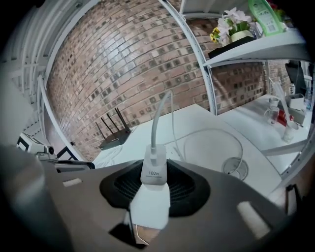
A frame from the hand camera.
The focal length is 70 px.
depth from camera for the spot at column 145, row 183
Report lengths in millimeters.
80 millimeters from the camera.

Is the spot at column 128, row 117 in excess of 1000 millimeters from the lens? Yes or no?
no

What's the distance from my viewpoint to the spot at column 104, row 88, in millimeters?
Approximately 534 millimeters.

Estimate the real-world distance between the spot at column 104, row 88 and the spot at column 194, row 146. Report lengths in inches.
Best guess: 29.8 inches.

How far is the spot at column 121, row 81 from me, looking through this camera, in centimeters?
50.1 centimeters.

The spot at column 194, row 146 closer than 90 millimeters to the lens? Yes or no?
no

